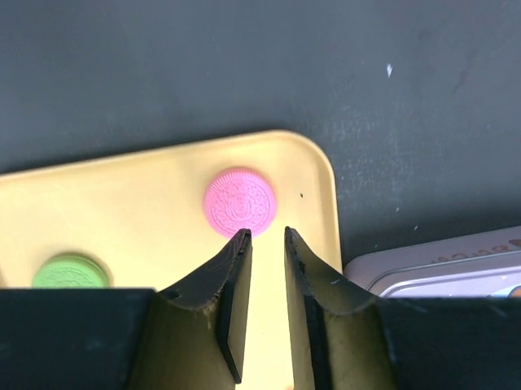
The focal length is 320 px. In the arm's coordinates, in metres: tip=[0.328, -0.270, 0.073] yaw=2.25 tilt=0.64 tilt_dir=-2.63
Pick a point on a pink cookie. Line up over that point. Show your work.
Pink cookie: pixel (239, 198)
Where the gripper would land: (258, 209)
Error right in the image ≈ -0.011 m
Error up in the image ≈ 0.007 m
Image right, in the arm's axes = (cos(yaw), sin(yaw)) = (cos(2.25), sin(2.25)) = (-0.628, 0.778)
Image up, in the arm's axes = (-sin(yaw), cos(yaw)) = (-0.778, -0.628)
Move = error right × image right + error up × image up = -0.011 × (-0.628, 0.778) + 0.007 × (-0.778, -0.628) = (0.001, -0.013) m
Target = tip + move = (0.328, -0.270) + (0.001, -0.013) = (0.329, -0.283) m
Distance to move = √(0.001² + (-0.013)²) = 0.013 m
Lined up already (within 0.02 m)? 0.013 < 0.02, so yes
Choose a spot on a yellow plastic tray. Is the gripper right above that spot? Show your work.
Yellow plastic tray: pixel (127, 210)
Where the gripper would land: (258, 209)
Error right in the image ≈ -0.078 m
Error up in the image ≈ 0.000 m
Image right, in the arm's axes = (cos(yaw), sin(yaw)) = (cos(2.25), sin(2.25)) = (-0.628, 0.778)
Image up, in the arm's axes = (-sin(yaw), cos(yaw)) = (-0.778, -0.628)
Move = error right × image right + error up × image up = -0.078 × (-0.628, 0.778) + 0.000 × (-0.778, -0.628) = (0.049, -0.061) m
Target = tip + move = (0.328, -0.270) + (0.049, -0.061) = (0.377, -0.331) m
Distance to move = √(0.049² + (-0.061)²) = 0.078 m
Lined up (within 0.02 m)? 0.078 ≥ 0.02, so no
